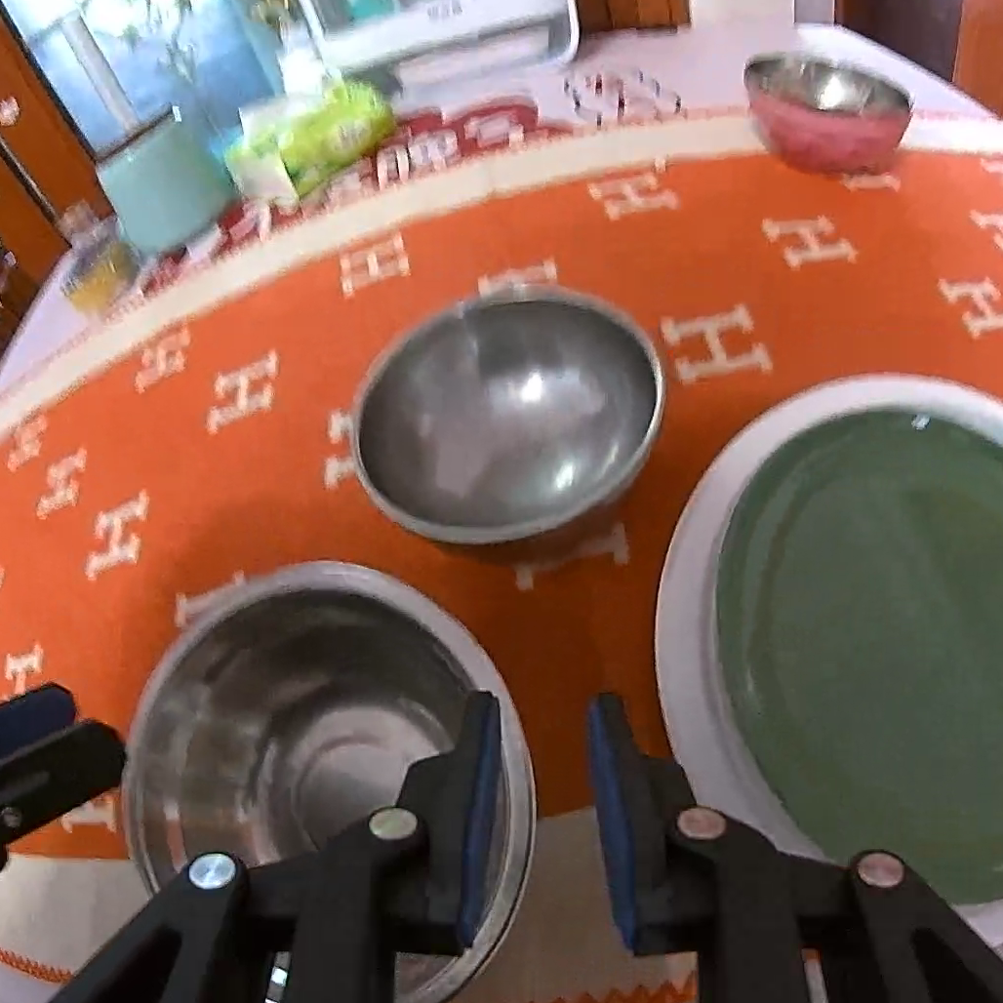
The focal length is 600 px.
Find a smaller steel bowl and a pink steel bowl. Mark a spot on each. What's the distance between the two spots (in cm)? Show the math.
Smaller steel bowl: pixel (505, 418), depth ≈ 22.3 cm
Pink steel bowl: pixel (828, 111), depth ≈ 25.7 cm
Gap in the image plane ≈ 28.7 cm
Depth gap = 25.7 - 22.3 = 3.4 cm
Total distance = √(gap in the image plane² + depth gap²) = √(28.7² + 3.4²) = 28.9 cm
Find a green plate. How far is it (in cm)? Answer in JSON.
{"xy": [931, 652], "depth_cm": 16.3}
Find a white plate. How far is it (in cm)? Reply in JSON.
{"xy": [687, 662], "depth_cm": 18.4}
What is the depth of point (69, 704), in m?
0.144
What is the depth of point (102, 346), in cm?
38.8
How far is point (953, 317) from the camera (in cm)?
24.7
